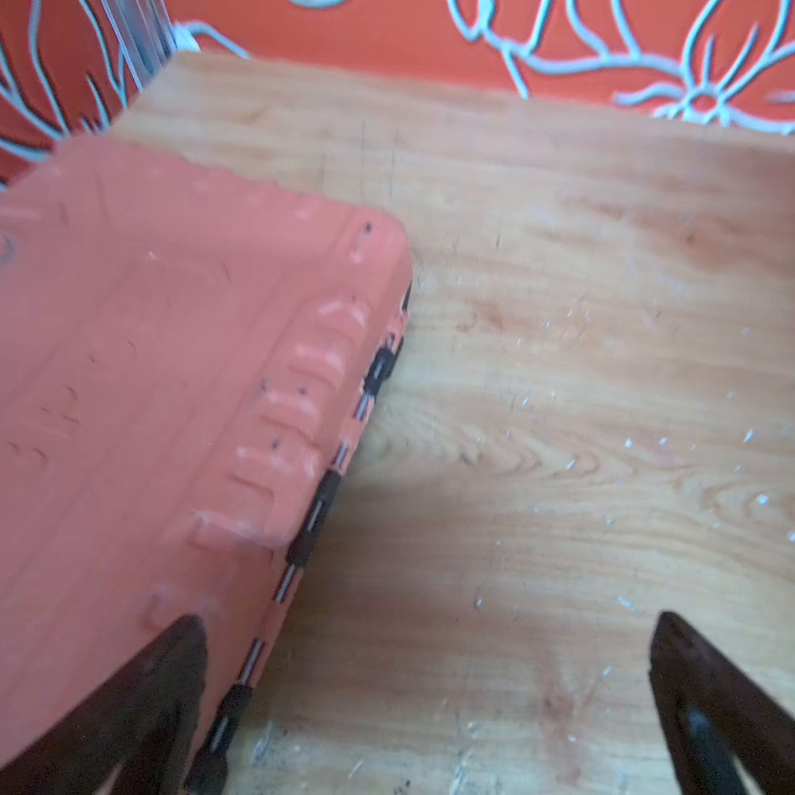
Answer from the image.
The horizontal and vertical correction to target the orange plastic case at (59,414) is 125 mm left and 12 mm up.
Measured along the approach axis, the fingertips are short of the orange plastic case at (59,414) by 68 mm.
